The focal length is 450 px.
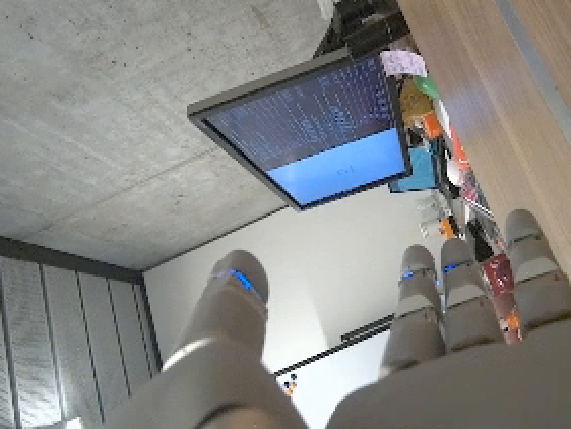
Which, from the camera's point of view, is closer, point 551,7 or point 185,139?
point 551,7

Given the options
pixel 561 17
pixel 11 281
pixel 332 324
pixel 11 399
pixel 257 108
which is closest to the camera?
pixel 561 17

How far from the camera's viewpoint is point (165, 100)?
154.1 centimetres

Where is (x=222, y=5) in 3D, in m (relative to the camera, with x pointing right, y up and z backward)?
(-0.153, 0.507, -1.264)

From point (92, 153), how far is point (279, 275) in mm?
1113

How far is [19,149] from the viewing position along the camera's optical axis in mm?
1572

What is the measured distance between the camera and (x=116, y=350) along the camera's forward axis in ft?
7.537

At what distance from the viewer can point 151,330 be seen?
2.606m

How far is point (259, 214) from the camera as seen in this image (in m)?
2.521

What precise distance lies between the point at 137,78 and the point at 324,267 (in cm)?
131.4

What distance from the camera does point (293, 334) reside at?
235.9 cm

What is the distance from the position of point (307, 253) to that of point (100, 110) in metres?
1.252

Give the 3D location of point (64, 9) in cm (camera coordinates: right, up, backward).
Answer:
(-50.2, 43.8, -117.6)

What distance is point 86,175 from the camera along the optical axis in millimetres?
1793

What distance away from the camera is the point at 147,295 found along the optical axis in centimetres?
269.0

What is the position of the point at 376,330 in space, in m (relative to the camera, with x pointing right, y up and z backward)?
(0.410, -0.470, -1.918)

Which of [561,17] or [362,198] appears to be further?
[362,198]

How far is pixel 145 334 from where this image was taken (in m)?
2.546

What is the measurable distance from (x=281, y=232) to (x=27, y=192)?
1164 mm

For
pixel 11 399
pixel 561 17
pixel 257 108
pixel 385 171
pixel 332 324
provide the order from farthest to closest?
pixel 332 324
pixel 11 399
pixel 385 171
pixel 257 108
pixel 561 17

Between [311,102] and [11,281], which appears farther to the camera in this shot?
[11,281]

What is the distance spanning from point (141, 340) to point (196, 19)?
1.705 meters

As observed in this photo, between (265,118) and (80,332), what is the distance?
5.402 ft
